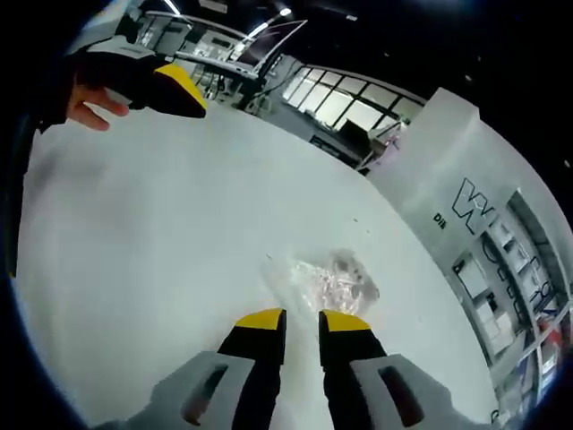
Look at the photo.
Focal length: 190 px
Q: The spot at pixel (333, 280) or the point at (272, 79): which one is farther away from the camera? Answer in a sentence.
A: The point at (272, 79) sits farther back.
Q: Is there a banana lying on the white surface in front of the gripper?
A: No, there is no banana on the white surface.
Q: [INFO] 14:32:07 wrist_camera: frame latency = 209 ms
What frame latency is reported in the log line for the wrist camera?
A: The log line reports a frame latency of 209 ms.
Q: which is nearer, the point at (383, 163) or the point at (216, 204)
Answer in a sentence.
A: Pretty sure it's the point at (216, 204).
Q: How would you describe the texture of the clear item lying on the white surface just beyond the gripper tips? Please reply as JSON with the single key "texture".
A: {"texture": "crinkled"}
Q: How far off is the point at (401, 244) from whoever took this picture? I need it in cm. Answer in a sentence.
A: It's 51.0 centimetres away.
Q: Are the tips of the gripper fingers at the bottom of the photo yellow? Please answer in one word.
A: Yes
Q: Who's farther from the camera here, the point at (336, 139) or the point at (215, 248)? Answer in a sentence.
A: The more distant is the point at (336, 139).
